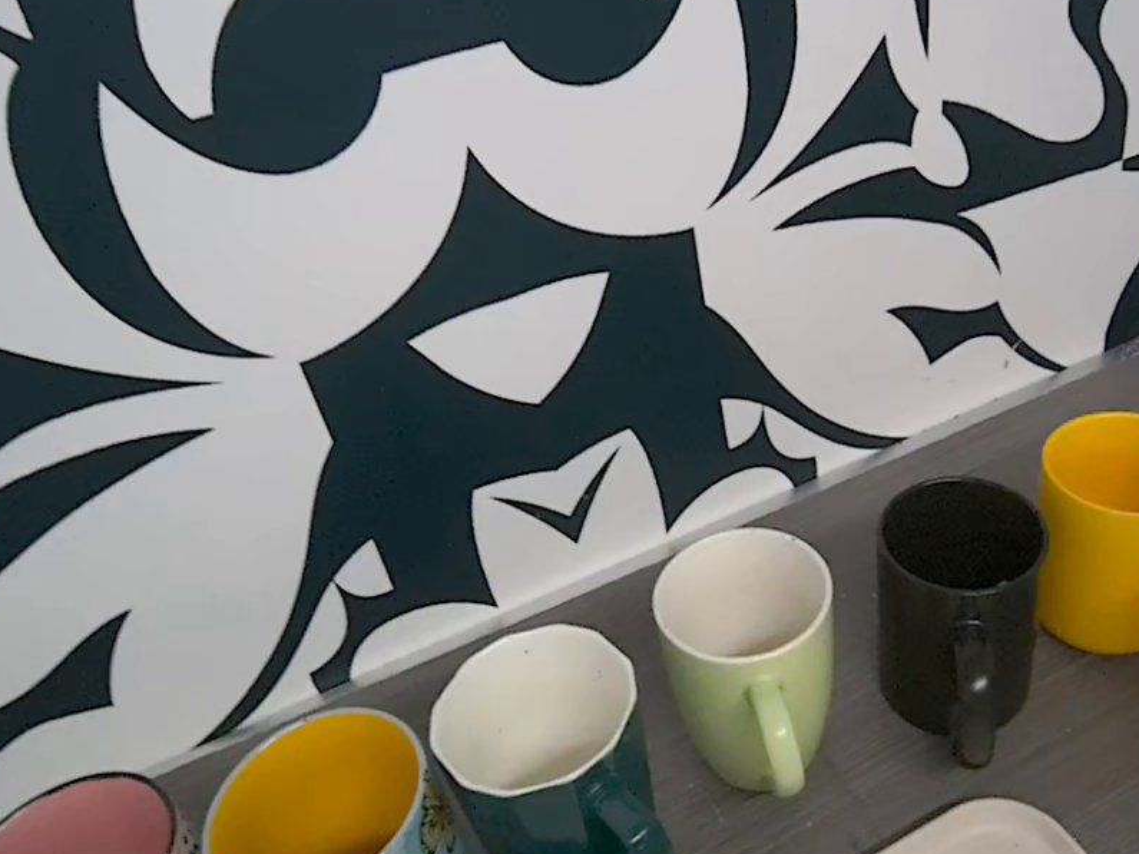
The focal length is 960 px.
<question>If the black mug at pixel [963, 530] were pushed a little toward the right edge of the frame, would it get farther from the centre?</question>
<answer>Yes</answer>
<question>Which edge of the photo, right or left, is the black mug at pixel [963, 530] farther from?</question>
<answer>Left</answer>
